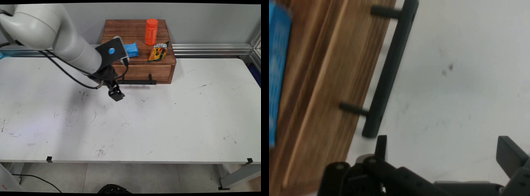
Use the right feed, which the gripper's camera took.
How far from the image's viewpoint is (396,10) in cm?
30.7

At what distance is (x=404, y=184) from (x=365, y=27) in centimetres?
25.6

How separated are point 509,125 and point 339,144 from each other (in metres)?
0.224

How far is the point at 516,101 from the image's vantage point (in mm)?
318

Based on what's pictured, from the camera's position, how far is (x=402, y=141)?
35.1cm

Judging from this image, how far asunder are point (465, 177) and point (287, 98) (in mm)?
234

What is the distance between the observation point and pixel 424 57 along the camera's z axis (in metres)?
0.360

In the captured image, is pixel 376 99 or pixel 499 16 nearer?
pixel 376 99

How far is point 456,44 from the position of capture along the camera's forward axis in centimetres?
35.0

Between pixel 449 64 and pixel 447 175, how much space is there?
15.1cm

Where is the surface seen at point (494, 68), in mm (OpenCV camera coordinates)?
(127, -39, 332)

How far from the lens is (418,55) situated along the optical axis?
0.363 meters

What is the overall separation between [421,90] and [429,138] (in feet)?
0.227

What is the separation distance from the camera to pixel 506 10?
0.339m

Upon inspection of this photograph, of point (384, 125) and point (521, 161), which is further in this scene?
point (384, 125)

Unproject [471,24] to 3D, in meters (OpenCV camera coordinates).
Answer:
(0.101, -0.103, 0.349)

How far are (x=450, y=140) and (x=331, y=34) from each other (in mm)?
201

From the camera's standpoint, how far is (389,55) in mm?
296

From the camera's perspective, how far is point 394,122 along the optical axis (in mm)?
358

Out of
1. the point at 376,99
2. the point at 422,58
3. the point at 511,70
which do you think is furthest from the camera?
the point at 422,58

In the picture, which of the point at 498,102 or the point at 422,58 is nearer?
the point at 498,102

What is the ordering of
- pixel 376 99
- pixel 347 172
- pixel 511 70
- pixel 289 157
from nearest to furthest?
pixel 347 172 → pixel 289 157 → pixel 376 99 → pixel 511 70

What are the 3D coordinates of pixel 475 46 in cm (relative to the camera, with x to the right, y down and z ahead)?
(10.4, -7.0, 34.3)
